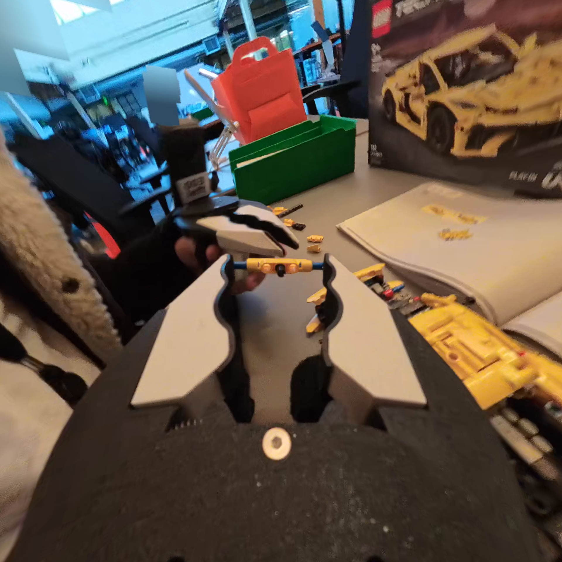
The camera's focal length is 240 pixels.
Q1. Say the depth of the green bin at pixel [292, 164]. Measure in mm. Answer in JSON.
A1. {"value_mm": 511}

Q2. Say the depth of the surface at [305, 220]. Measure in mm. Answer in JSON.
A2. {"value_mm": 460}

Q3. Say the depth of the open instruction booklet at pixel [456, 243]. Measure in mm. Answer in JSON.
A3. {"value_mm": 281}

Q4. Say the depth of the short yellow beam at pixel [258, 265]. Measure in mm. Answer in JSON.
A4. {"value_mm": 143}

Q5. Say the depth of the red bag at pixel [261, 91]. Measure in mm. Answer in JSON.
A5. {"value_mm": 882}

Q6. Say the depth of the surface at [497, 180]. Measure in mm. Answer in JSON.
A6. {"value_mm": 352}

